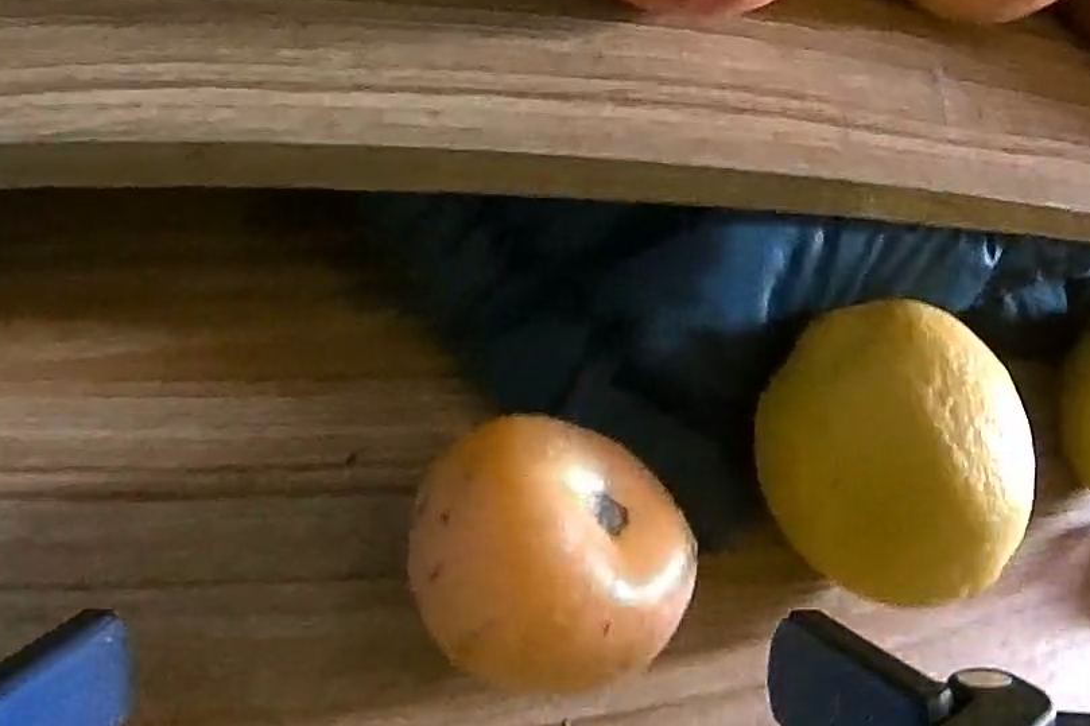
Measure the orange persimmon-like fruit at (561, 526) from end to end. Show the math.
Physical size ≈ 4.3 cm
Endpoints: (503, 687), (595, 432)
Size in the image = √((595 − 503)² + (687 − 432)²) = 271 px
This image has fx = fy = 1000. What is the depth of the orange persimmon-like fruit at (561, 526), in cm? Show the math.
Depth = focal length × physical size ÷ size in the image = 1000 × 4.3 ÷ 271 = 15.9 cm
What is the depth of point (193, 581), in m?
0.17
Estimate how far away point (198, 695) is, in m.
0.16
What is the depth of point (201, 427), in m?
0.18
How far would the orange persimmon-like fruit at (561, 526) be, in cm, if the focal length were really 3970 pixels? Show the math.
Depth = focal length × physical size ÷ size in the image = 3970 × 4.3 ÷ 271 = 63.0 cm
